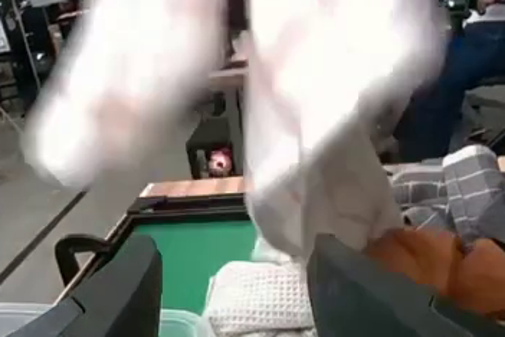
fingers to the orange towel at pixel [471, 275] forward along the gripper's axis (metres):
0.290
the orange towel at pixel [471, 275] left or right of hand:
right
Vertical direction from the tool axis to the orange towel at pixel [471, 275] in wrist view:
down
